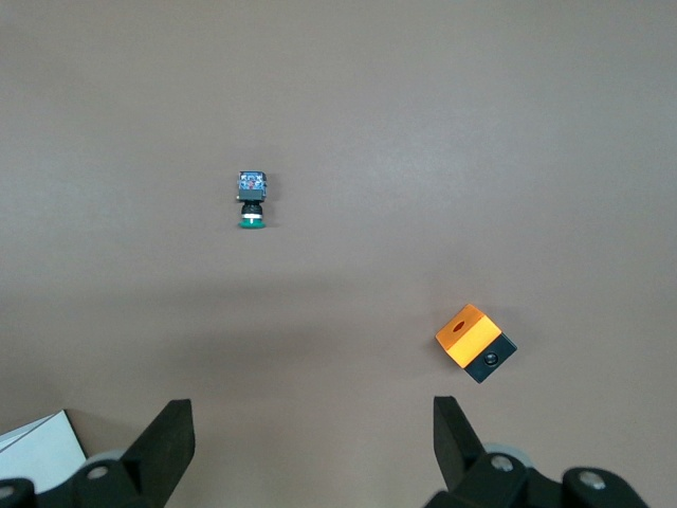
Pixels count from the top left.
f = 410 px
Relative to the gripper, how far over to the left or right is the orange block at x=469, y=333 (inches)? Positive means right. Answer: +7.3
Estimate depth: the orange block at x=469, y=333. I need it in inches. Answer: 21.4
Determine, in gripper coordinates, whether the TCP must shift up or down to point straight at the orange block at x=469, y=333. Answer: down
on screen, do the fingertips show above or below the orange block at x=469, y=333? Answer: below
